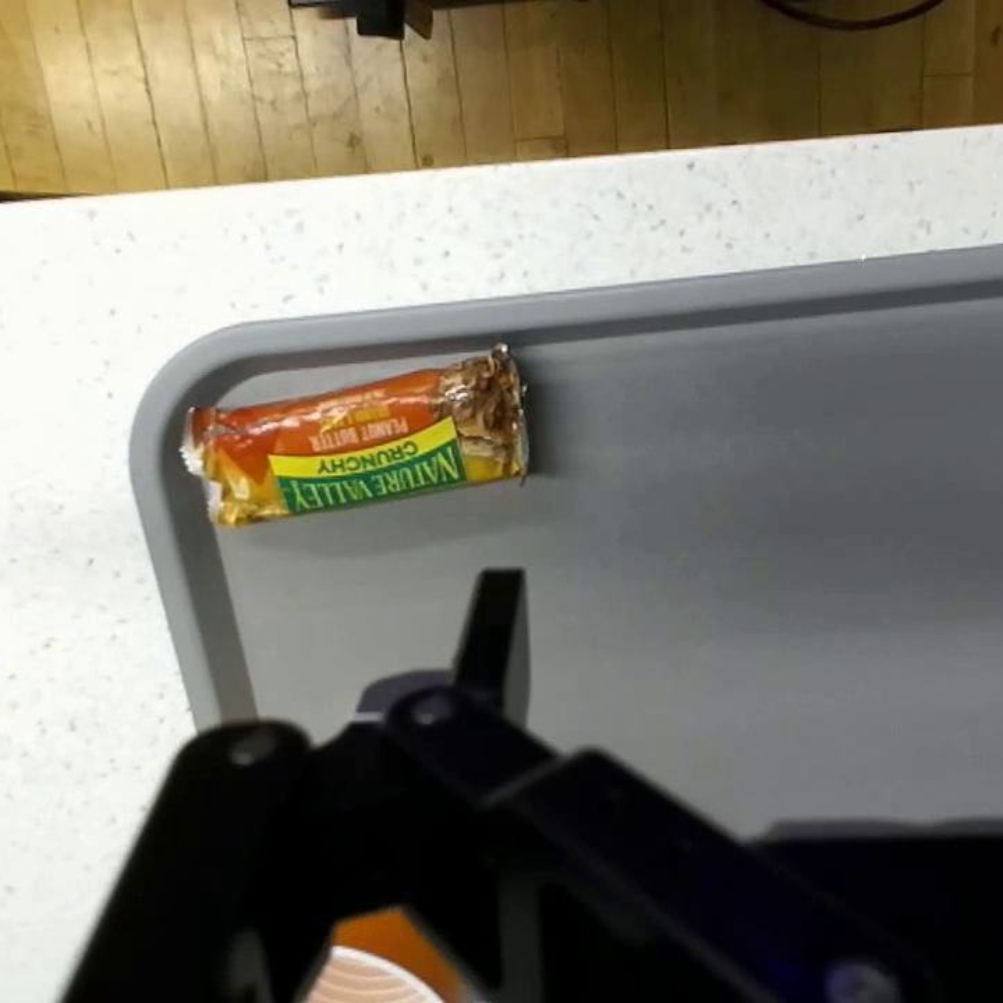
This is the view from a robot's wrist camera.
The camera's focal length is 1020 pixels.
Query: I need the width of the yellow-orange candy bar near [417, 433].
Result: 1.6 inches
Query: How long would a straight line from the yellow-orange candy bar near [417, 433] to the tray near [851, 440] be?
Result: It's about 6.4 inches.
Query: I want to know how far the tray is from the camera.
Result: It's 15.1 inches away.
